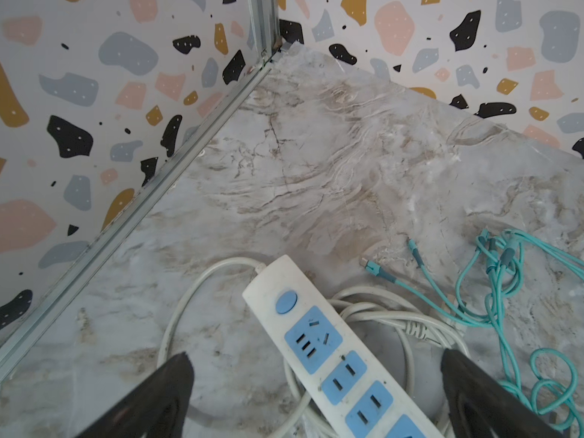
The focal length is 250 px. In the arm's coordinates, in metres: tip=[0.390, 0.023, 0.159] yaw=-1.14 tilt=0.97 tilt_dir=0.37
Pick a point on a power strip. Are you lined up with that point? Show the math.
Power strip: pixel (365, 405)
Spot straight below the gripper: (304, 365)
Gap right in the image ≈ 0.041 m
Gap up in the image ≈ -0.023 m
Image right, in the arm's axes = (cos(yaw), sin(yaw)) = (cos(-1.14), sin(-1.14)) = (0.418, -0.909)
Image up, in the arm's axes = (-sin(yaw), cos(yaw)) = (0.909, 0.418)
Move = gap right × image right + gap up × image up = 0.041 × (0.418, -0.909) + (-0.023) × (0.909, 0.418) = (-0.004, -0.047) m
New position = tip + move = (0.390, 0.023) + (-0.004, -0.047) = (0.386, -0.024) m
Distance to move = √((-0.004)² + (-0.047)²) = 0.047 m
Lined up (within 0.02 m)? 0.047 ≥ 0.02, so no
